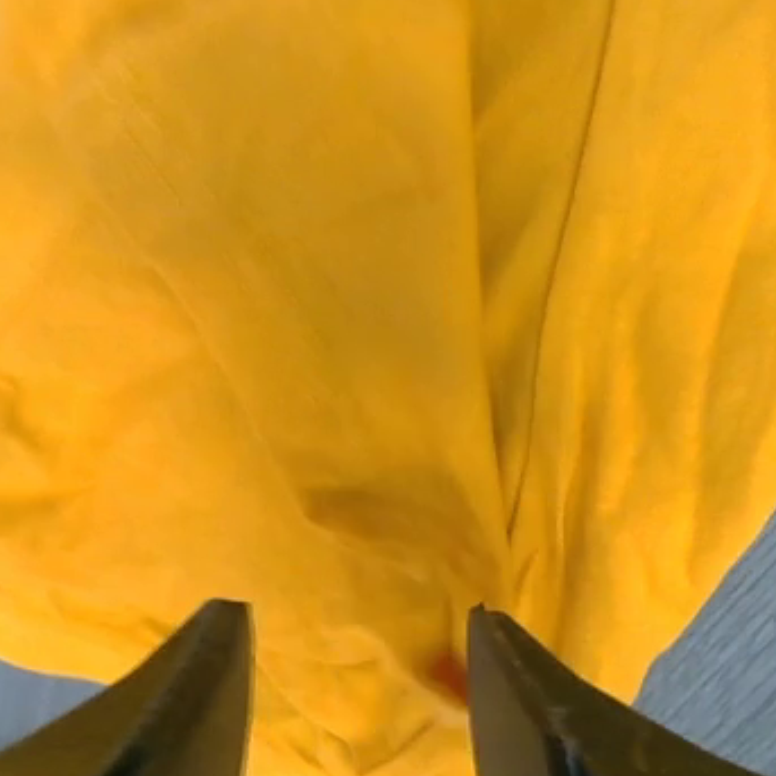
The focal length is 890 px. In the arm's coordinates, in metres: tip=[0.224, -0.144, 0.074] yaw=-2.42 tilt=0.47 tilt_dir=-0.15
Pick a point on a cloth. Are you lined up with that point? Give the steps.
Cloth: at (367, 302)
Going straight down, the gripper lands at: (421, 504)
Offset right in the image ≈ -0.011 m
Offset up in the image ≈ 0.042 m
Image right, in the arm's axes = (cos(yaw), sin(yaw)) = (cos(-2.42), sin(-2.42)) = (-0.751, -0.661)
Image up, in the arm's axes = (-sin(yaw), cos(yaw)) = (0.661, -0.751)
Move = offset right × image right + offset up × image up = -0.011 × (-0.751, -0.661) + 0.042 × (0.661, -0.751) = (0.036, -0.024) m
New position = tip + move = (0.224, -0.144) + (0.036, -0.024) = (0.260, -0.168) m
Distance to move = √(0.036² + (-0.024)²) = 0.043 m
Lined up (within 0.02 m)? 0.043 ≥ 0.02, so no
